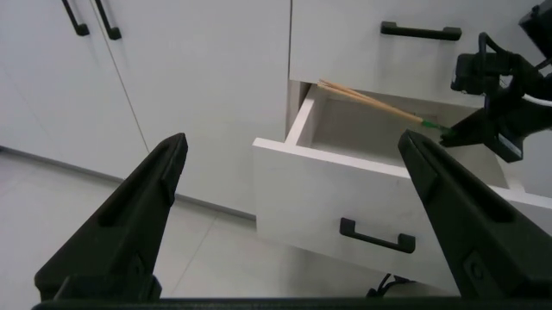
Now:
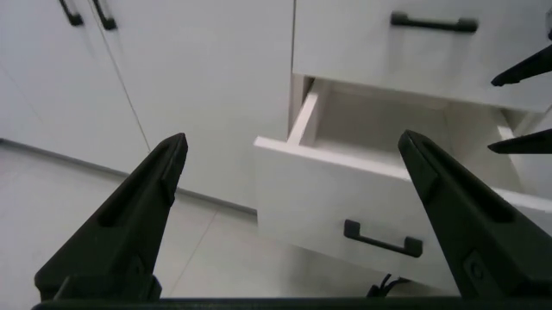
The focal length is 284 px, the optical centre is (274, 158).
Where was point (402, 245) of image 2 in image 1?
[395, 242]
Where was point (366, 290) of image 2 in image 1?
[364, 293]
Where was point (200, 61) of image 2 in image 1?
[200, 69]
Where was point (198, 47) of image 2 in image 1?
[199, 55]
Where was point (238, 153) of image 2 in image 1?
[237, 158]
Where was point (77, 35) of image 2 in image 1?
[82, 45]
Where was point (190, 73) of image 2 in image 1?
[190, 80]
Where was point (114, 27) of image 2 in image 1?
[119, 37]
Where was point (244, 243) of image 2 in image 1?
[243, 248]
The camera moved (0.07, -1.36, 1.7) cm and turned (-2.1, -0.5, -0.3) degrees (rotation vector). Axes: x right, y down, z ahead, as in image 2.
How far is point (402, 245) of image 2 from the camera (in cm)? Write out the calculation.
In image 1: (395, 242)
Lens distortion: small
Corrected for the turn = (395, 242) rotated by (2.1, 0.5, 0.3) degrees = (396, 232)
Shift in y = 232 − 245 = -13 px
Pixels from centre = 232 − 158 = 74 px
Depth = (focal length × move down − pixels from centre × move ahead) / shift = (284 × (-1.36) − 74 × 1.7) / (-13) = (-386.24 − 125.8) / (-13) = -512.04 / (-13) = 39.4 cm
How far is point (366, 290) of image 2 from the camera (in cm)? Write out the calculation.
In image 1: (364, 293)
Lens distortion: small
Corrected for the turn = (364, 293) rotated by (2.1, 0.5, 0.3) degrees = (365, 281)
Shift in y = 281 − 290 = -9 px, too small to triangulate
Depth ≈ 71.6 cm
